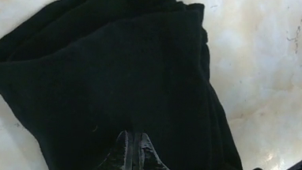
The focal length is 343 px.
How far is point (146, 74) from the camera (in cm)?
16.1
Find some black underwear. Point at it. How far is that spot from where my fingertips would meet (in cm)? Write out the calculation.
Where the fingertips would meet: at (133, 142), depth ≈ 14.9 cm
Black underwear: at (125, 73), depth ≈ 15.7 cm
Forward = object depth − fingertip depth = 15.7 − 14.9 = 0.8 cm
Right of the fingertips ≈ -0.4 cm
Down from the fingertips ≈ -3.0 cm
Total distance = √(forward² + right² + down²) = √(0.8² + (-0.4)² + (-3.0)²) = 3.1 cm
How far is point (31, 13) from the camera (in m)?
0.151
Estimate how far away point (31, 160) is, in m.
0.156
